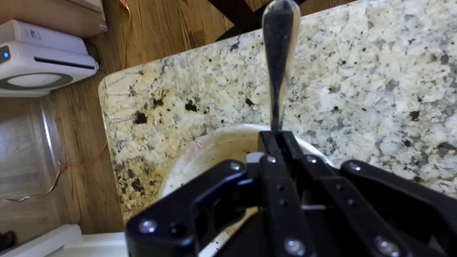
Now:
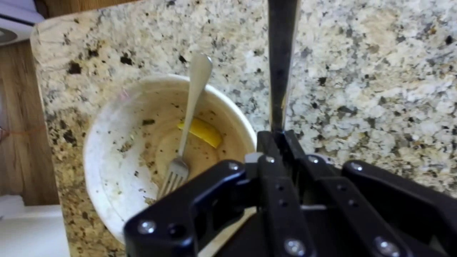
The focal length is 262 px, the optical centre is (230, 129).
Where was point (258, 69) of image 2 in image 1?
[335, 107]
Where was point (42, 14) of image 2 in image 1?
[93, 57]
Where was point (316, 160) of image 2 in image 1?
on the gripper
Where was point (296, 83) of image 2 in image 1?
[382, 119]
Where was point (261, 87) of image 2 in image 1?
[340, 126]
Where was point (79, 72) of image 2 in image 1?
[145, 121]
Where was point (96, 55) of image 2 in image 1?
[161, 104]
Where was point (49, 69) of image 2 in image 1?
[116, 121]
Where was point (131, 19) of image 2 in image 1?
[194, 66]
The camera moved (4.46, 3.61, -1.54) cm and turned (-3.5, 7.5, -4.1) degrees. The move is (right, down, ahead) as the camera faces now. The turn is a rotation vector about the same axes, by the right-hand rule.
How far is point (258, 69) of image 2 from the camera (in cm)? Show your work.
Same point in image 1: (335, 107)
Lens distortion: small
Without the rotation = (335, 107) rotated by (3.5, -7.5, 4.1) degrees = (299, 98)
Shift in x = 299 - 258 = 41 px
Pixels from centre = 299 - 230 = 69 px
Depth = (focal length * move right - pixels from centre * move ahead) / shift = (262 * 4.46 - 69 * (-1.54)) / 41 = (1168.52 - (-106.26)) / 41 = 1274.78 / 41 = 31.1 cm
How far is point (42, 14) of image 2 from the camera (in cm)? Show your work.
Same point in image 1: (93, 57)
Lens distortion: small
Without the rotation = (93, 57) rotated by (3.5, -7.5, 4.1) degrees = (49, 21)
Shift in x = 49 - 42 = 7 px, too small to triangulate
Depth by eye ≈ 142.6 cm
